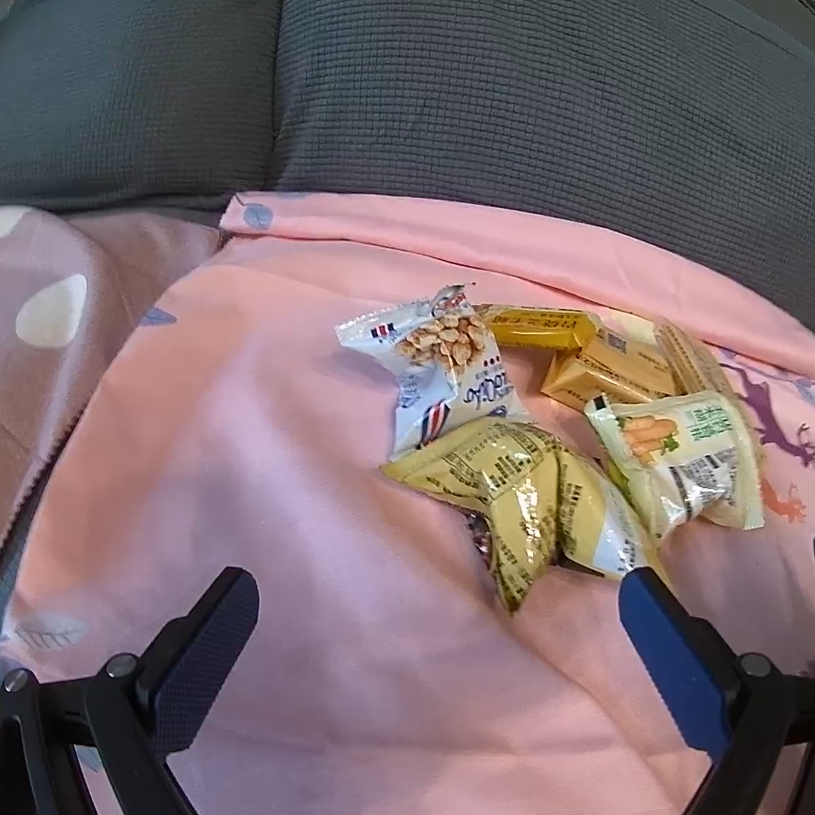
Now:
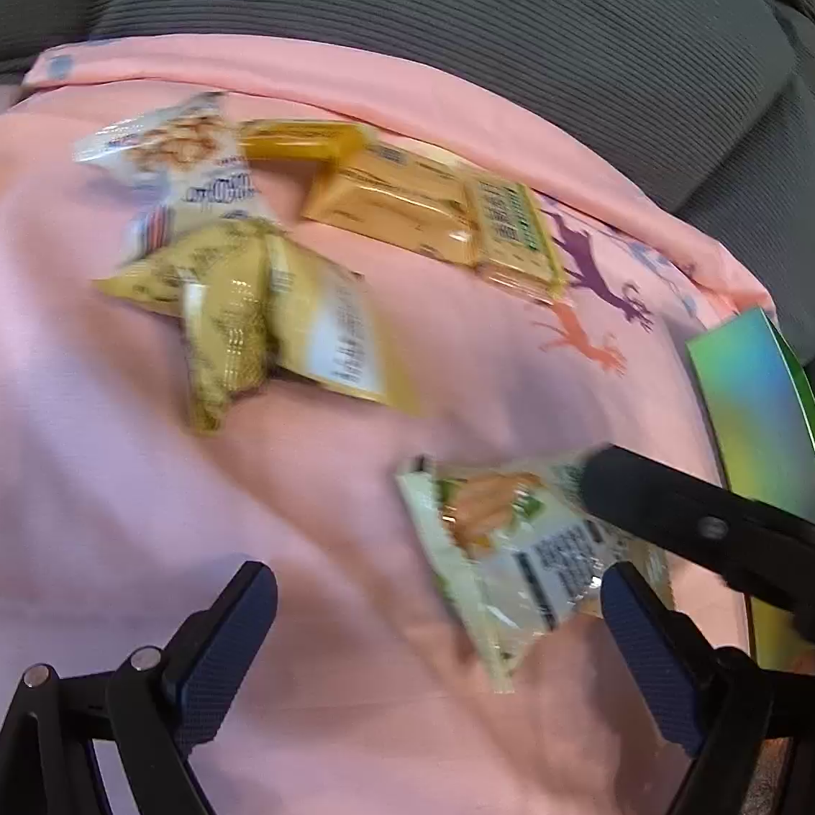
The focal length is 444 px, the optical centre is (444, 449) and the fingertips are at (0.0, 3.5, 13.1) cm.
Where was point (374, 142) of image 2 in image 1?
[601, 328]
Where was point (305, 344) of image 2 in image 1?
[596, 546]
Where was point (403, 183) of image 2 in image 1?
[627, 373]
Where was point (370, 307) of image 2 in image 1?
[631, 505]
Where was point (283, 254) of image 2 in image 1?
[571, 468]
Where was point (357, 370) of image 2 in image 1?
[633, 565]
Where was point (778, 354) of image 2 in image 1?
out of view
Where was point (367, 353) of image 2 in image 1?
[636, 548]
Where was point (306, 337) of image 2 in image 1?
[597, 539]
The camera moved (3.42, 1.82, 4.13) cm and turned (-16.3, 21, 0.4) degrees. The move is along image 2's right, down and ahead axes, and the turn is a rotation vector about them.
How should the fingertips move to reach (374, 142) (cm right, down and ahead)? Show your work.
Match in image 1: (601, 328)
Lens distortion: too large to triangulate
Estimated depth ~ 18.2 cm
Right of the camera ~ -3.5 cm
Down from the camera ~ -15.5 cm
From the fingertips = (right, down, depth) - fingertips = (-3.5, -15.5, 18.2) - (0.0, 3.5, 13.1) = (-3.5, -19.0, 5.1) cm
Would closing now pinch that exact spot? no
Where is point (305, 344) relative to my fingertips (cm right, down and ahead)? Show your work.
Match in image 1: (596, 546)
Lens distortion: too large to triangulate
Estimated depth ~ 11.6 cm
Right of the camera ~ -3.8 cm
Down from the camera ~ -2.9 cm
From the fingertips = (right, down, depth) - fingertips = (-3.8, -2.9, 11.6) - (0.0, 3.5, 13.1) = (-3.8, -6.4, -1.5) cm
Would closing now pinch that exact spot? no
